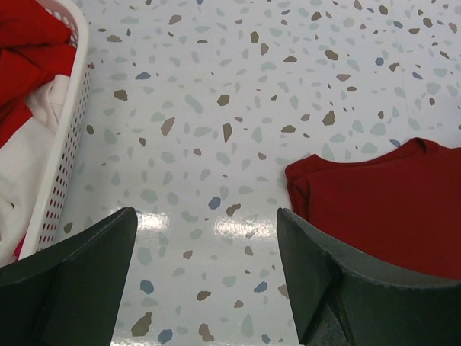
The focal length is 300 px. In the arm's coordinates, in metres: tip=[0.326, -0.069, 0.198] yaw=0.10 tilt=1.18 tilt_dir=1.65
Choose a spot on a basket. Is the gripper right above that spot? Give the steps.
Basket: pixel (70, 115)
Spot straight below the gripper: (204, 245)
Error right in the picture ≈ -0.126 m
Error up in the picture ≈ 0.109 m
Picture right, in the arm's axes = (cos(yaw), sin(yaw)) = (cos(0.10), sin(0.10)) = (0.995, 0.100)
Picture up, in the arm's axes = (-sin(yaw), cos(yaw)) = (-0.100, 0.995)
Move = error right × picture right + error up × picture up = -0.126 × (0.995, 0.100) + 0.109 × (-0.100, 0.995) = (-0.136, 0.096) m
Target = tip + move = (0.326, -0.069) + (-0.136, 0.096) = (0.190, 0.027) m
Length of the move = √((-0.136)² + 0.096²) = 0.166 m
Lined up (within 0.02 m)? 0.166 ≥ 0.02, so no
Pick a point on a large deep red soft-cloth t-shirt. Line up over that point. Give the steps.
Large deep red soft-cloth t-shirt: pixel (390, 205)
Spot straight below the gripper: (204, 245)
Error right in the picture ≈ 0.217 m
Error up in the picture ≈ 0.045 m
Picture right, in the arm's axes = (cos(yaw), sin(yaw)) = (cos(0.10), sin(0.10)) = (0.995, 0.100)
Picture up, in the arm's axes = (-sin(yaw), cos(yaw)) = (-0.100, 0.995)
Move = error right × picture right + error up × picture up = 0.217 × (0.995, 0.100) + 0.045 × (-0.100, 0.995) = (0.211, 0.066) m
Target = tip + move = (0.326, -0.069) + (0.211, 0.066) = (0.537, -0.003) m
Length of the move = √(0.211² + 0.066²) = 0.221 m
Lined up already (within 0.02 m)? 0.221 ≥ 0.02, so no
